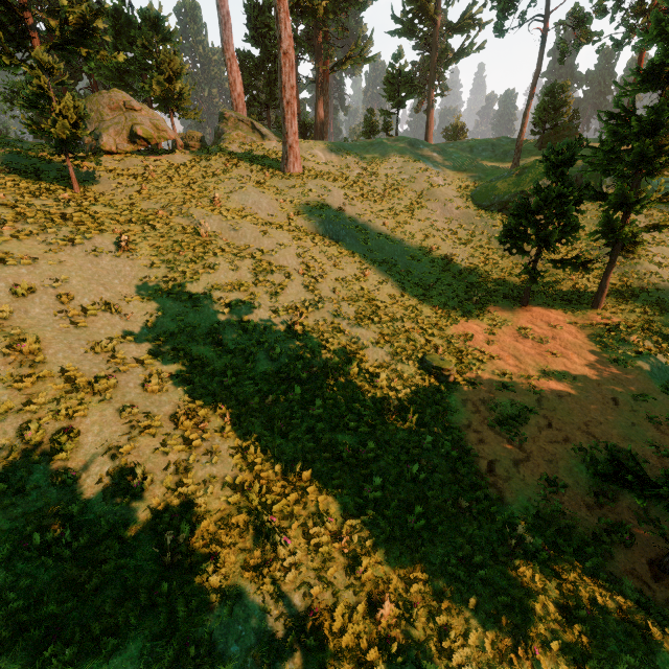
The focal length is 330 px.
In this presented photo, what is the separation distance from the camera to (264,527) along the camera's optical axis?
24.6 feet

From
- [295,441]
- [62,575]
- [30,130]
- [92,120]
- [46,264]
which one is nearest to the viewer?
[62,575]

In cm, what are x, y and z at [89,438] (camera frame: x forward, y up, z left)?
(814, -253, 597)

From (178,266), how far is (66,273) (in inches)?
156

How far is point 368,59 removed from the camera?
137ft

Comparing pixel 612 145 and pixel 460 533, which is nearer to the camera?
pixel 460 533

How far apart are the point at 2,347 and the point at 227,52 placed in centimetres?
4052

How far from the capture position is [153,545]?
22.3 feet

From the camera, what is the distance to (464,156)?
37625mm

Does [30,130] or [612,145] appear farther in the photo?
[30,130]

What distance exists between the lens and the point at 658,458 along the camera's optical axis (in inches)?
441

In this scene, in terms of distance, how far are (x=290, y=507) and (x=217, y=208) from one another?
17.9 metres

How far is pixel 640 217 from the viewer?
83.1 feet

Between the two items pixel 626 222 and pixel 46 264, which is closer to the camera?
pixel 46 264

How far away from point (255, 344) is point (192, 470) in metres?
5.60

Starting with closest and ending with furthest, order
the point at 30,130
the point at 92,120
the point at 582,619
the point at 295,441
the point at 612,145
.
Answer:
the point at 582,619, the point at 295,441, the point at 612,145, the point at 30,130, the point at 92,120

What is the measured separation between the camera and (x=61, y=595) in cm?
570

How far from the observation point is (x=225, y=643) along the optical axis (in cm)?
567

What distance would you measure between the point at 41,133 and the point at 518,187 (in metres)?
31.4

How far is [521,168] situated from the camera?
93.9 feet

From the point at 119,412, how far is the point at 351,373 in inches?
313

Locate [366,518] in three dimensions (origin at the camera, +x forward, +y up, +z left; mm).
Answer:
(8523, -4701, -812)

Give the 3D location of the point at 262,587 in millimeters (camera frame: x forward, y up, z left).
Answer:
(6586, -4991, 1410)
